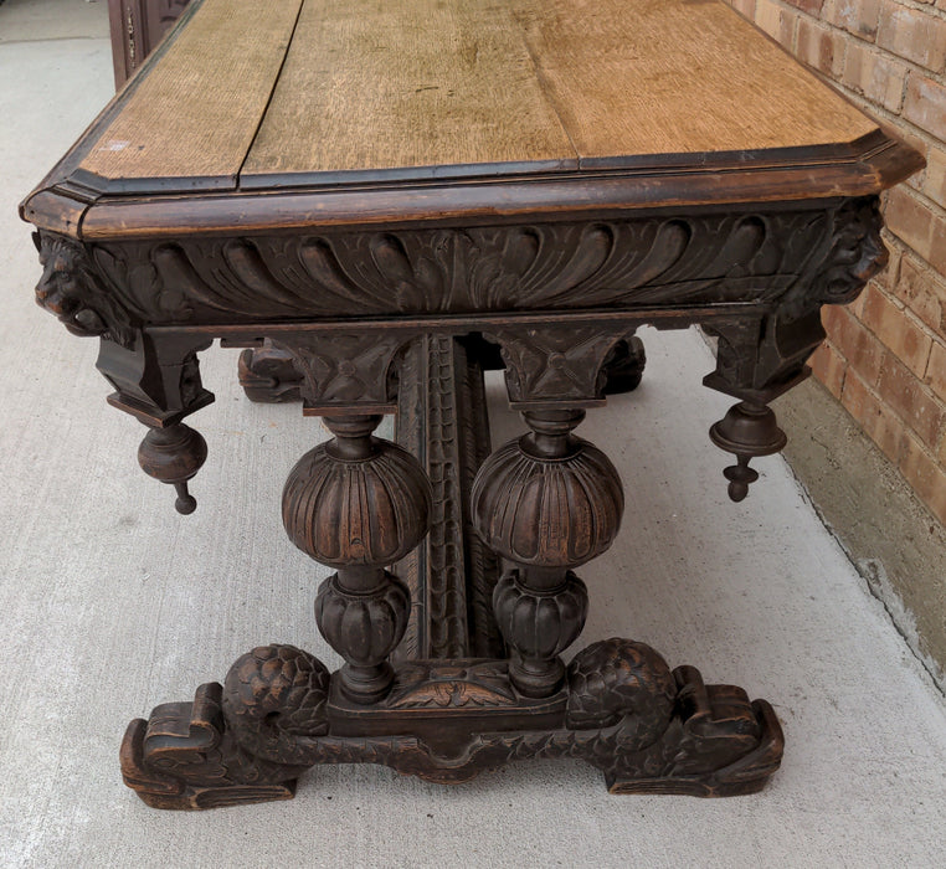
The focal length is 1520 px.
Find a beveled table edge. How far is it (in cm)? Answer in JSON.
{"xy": [473, 199], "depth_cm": 129.8}
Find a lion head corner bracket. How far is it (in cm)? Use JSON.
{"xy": [787, 338], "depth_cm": 141.6}
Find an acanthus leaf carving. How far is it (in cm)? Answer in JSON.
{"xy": [474, 268], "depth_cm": 134.5}
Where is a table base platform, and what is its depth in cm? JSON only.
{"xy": [448, 653], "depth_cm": 175.7}
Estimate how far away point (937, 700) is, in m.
1.803
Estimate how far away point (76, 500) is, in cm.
219.5
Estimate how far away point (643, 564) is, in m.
2.041
